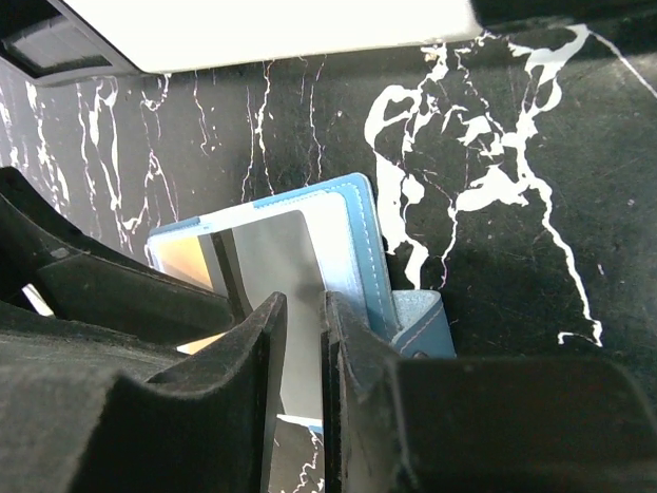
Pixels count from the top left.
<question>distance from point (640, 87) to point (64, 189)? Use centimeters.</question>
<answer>~35.8 centimeters</answer>
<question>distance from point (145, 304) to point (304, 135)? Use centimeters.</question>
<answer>~10.1 centimeters</answer>
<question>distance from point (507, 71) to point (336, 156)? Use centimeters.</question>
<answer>~5.9 centimeters</answer>
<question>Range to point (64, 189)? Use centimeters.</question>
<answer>~32.0 centimeters</answer>
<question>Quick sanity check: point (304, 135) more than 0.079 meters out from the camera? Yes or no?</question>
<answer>Yes</answer>
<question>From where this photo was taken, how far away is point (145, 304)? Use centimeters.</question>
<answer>~17.9 centimeters</answer>
